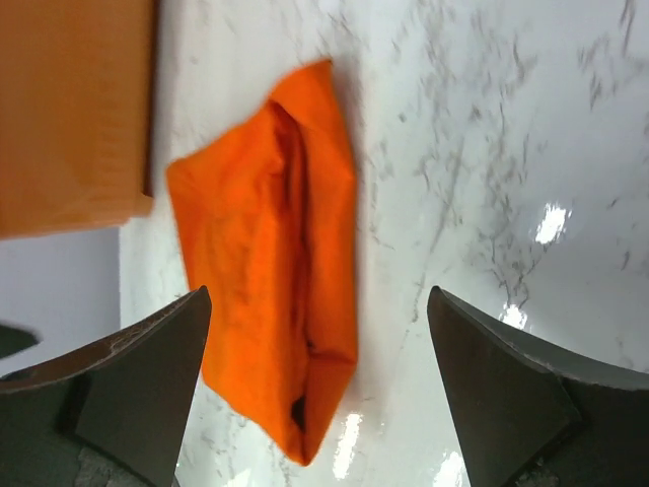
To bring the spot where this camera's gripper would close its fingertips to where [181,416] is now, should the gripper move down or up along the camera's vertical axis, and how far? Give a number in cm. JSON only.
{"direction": "down", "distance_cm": 3.1}

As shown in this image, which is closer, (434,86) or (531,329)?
(531,329)

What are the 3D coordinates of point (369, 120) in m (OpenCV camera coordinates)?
(0.024, -0.063, 0.201)

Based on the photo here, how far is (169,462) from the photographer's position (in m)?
0.111

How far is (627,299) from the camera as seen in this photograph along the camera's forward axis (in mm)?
124

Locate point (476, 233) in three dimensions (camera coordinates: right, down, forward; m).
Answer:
(0.063, -0.004, 0.162)

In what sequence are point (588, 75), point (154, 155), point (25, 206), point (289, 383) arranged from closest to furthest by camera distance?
point (588, 75), point (289, 383), point (25, 206), point (154, 155)

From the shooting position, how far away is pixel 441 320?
13.4 centimetres

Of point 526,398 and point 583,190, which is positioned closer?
point 526,398

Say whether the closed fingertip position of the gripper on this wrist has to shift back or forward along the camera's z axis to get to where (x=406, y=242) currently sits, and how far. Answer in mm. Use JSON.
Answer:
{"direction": "forward", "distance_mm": 42}

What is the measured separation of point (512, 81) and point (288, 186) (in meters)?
0.122

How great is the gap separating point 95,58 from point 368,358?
38.2cm

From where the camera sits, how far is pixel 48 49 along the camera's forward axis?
35.1 centimetres

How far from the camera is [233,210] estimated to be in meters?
0.255

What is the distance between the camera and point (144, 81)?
0.423 meters

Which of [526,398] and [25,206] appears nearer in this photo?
[526,398]

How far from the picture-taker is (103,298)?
2.478ft

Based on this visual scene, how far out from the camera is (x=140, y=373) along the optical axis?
94 millimetres

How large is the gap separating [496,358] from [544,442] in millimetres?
22

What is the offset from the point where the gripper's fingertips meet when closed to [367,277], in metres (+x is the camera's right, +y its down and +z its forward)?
(0.026, -0.003, 0.064)

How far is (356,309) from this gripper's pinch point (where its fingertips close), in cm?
7.7

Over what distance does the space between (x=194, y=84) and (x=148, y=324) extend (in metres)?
0.316

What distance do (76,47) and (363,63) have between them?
31.3 centimetres

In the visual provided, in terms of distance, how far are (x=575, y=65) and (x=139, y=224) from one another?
1.802ft

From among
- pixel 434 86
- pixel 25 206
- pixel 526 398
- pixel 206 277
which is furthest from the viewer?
pixel 25 206

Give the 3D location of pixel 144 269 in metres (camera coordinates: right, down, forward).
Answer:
(-0.253, 0.035, 0.561)

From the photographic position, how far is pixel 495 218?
155 mm
